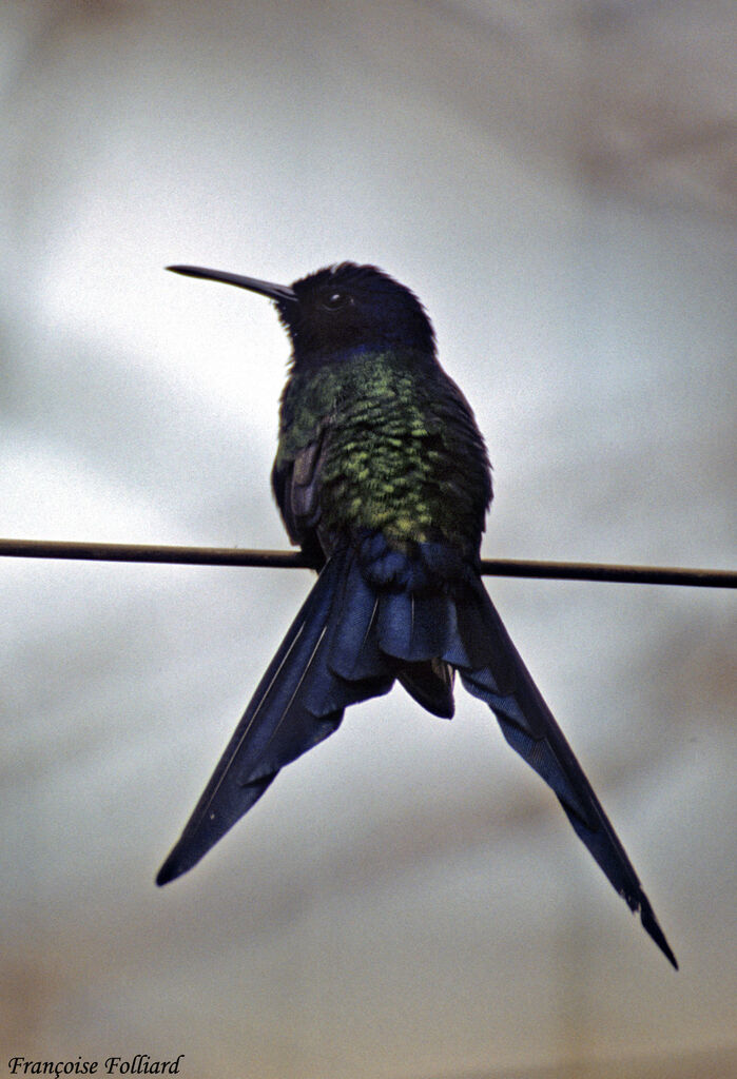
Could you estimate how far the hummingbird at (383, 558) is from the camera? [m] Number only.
0.217
